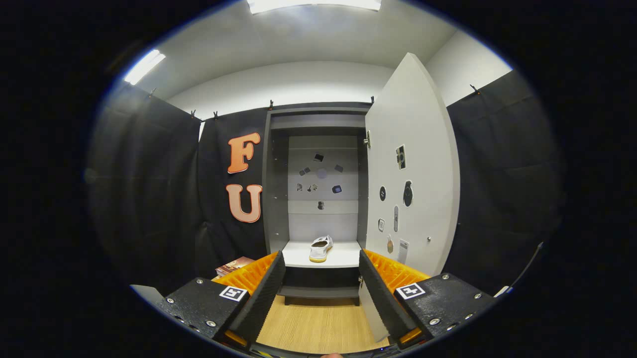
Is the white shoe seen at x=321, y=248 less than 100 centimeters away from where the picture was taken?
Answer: yep
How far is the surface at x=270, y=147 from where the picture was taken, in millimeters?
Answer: 529 millimeters
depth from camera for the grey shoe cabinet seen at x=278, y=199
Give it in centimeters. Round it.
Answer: 64 centimeters
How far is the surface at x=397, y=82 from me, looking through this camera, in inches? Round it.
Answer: 9 inches
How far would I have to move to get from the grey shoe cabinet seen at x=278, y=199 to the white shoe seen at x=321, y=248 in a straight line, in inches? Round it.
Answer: 11 inches
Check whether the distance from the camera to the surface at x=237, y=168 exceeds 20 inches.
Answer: yep
